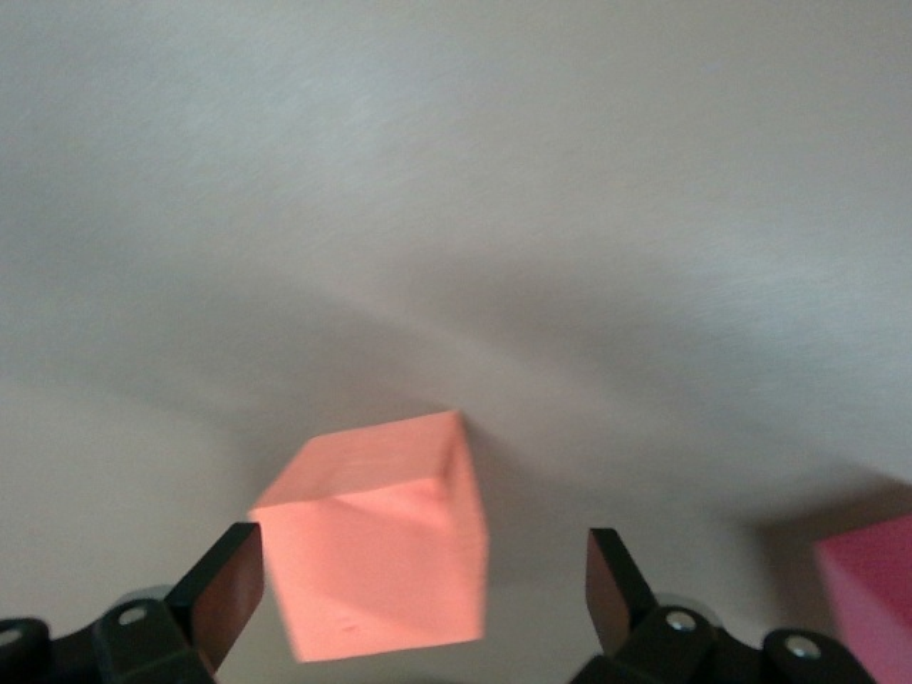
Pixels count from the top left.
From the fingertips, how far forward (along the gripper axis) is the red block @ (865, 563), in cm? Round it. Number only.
5
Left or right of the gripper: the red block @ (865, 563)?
right
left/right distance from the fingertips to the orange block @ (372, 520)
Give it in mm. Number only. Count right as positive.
-17
